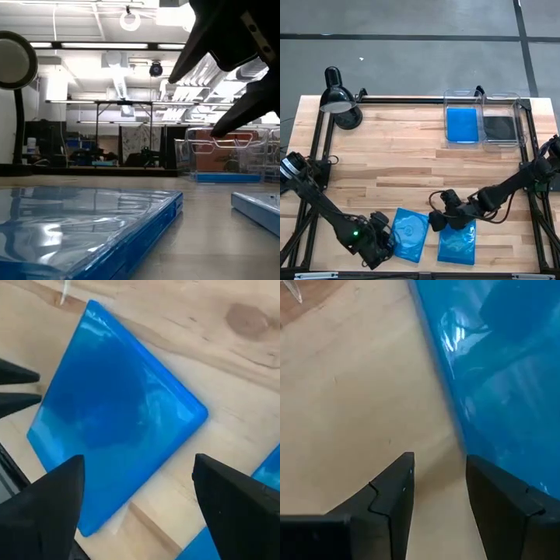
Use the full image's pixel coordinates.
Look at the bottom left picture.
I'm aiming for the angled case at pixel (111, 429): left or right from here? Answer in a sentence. Relative to the gripper, the angled case at pixel (111, 429) is on the left.
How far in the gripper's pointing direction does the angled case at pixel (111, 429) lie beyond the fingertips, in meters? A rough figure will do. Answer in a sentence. In the pointing direction, the distance still to close between the jaws and the angled case at pixel (111, 429) is 0.10 meters.
